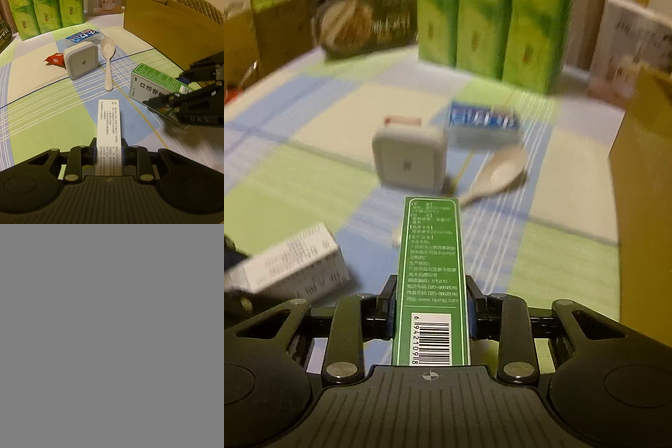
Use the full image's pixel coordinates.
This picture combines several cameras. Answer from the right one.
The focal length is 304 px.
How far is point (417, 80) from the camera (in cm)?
44.1
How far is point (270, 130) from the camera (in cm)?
35.1
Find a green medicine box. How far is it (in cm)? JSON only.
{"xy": [433, 254], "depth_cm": 12.6}
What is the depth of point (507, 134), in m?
0.30
